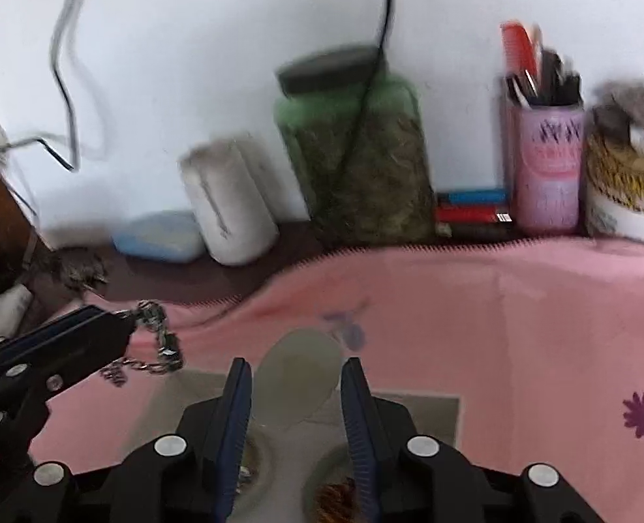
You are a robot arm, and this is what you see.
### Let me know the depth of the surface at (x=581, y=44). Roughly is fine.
24 centimetres

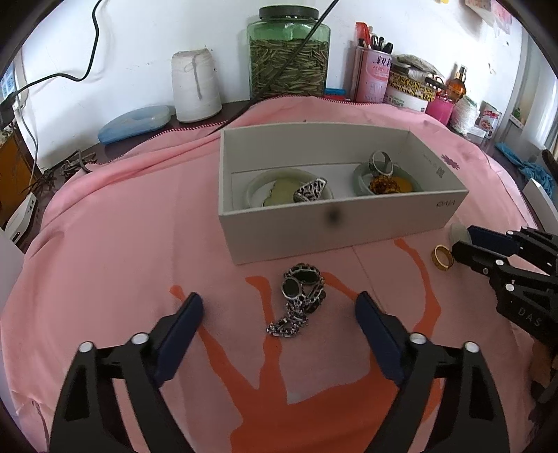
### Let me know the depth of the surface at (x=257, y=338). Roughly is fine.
11 centimetres

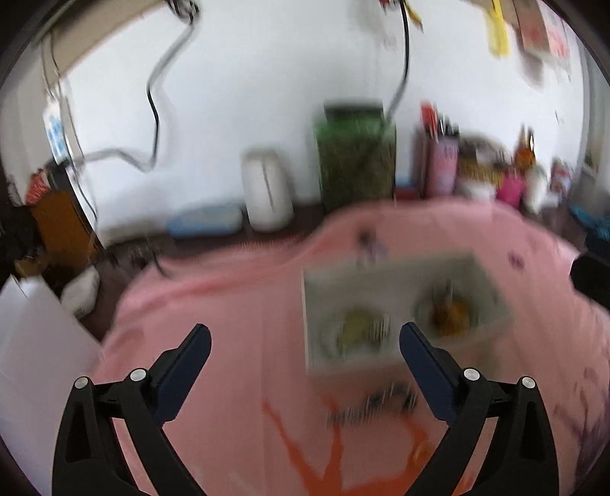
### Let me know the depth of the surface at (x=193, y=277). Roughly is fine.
26 centimetres

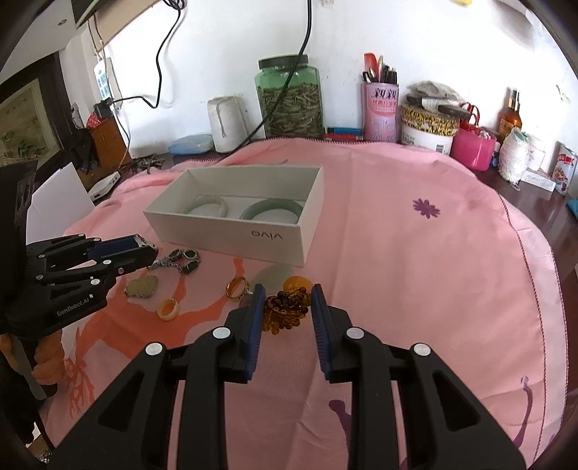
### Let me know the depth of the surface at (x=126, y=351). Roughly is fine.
14 centimetres

